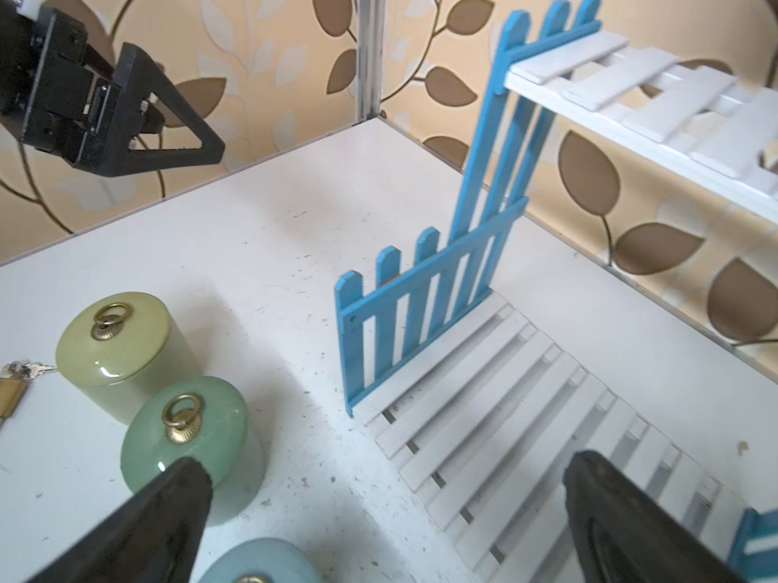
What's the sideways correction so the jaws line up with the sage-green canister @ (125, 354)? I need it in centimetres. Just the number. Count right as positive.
-19.6
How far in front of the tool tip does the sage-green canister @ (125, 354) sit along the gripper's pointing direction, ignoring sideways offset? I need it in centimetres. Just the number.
15.9
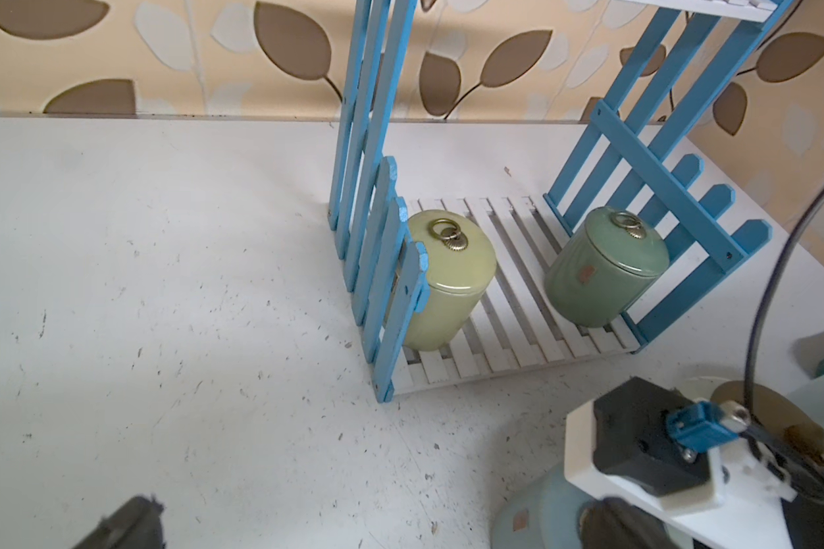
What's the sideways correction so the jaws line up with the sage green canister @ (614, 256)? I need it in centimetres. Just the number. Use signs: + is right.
20.6
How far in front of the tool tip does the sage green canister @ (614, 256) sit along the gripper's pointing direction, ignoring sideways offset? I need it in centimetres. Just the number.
28.5
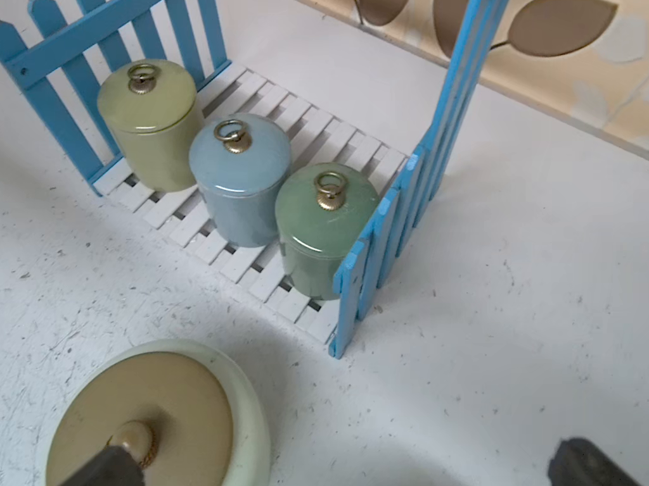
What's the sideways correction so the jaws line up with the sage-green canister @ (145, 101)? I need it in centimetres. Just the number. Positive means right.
-16.3
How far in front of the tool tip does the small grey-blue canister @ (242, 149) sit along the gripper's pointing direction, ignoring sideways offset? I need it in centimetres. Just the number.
25.9
